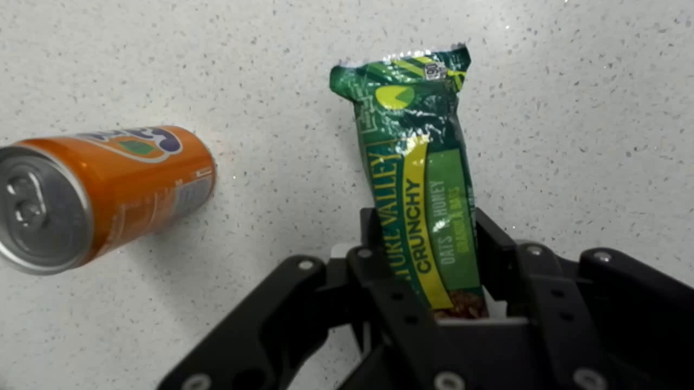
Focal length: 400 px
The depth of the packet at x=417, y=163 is 142 mm.
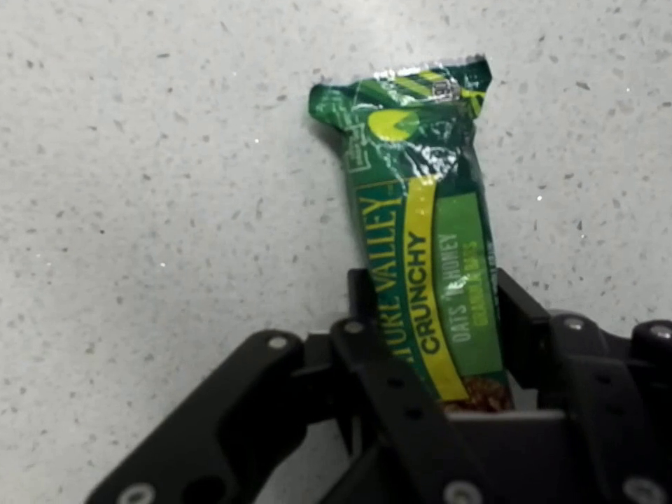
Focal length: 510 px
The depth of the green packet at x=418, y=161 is 143 mm.
